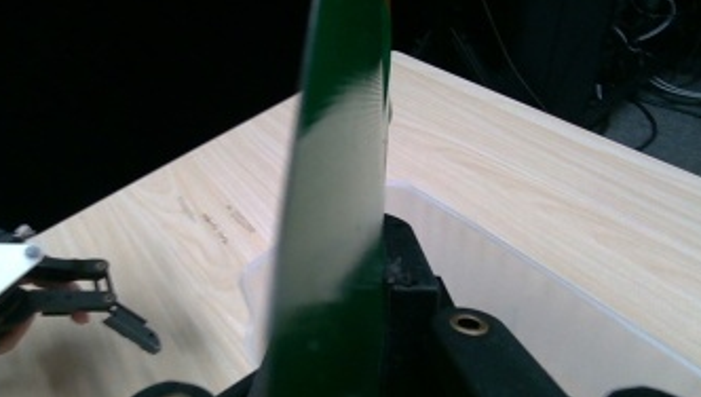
Input: Looking at this photo, is the bin seen at x=545, y=309 or pixel x=632, y=28 farther from where the picture was taken?
Output: That's pixel x=632, y=28.
Input: Looking at this photo, is pixel x=550, y=391 or pixel x=607, y=381 farther from where the picture was taken?
Output: That's pixel x=607, y=381.
Input: Looking at this photo, is pixel x=438, y=106 or pixel x=260, y=248 farther from where the picture was taken?
Output: That's pixel x=438, y=106.
Input: Quick sanity check: pixel x=469, y=298 more than 200mm out from the camera?
Output: yes
Input: How far away from the viewer does pixel x=398, y=201 sit?
Output: It's 315mm away.
Input: How distant is pixel x=469, y=298 from the bin seen at x=545, y=309?
Output: Around 61mm.
Input: Estimate, in the real 3D scene, the distance from pixel x=398, y=201 to pixel x=438, y=106.
Output: Approximately 238mm.
Input: Please determine how far apart pixel x=607, y=381 and pixel x=632, y=28 are.
Output: Somewhere around 1423mm.
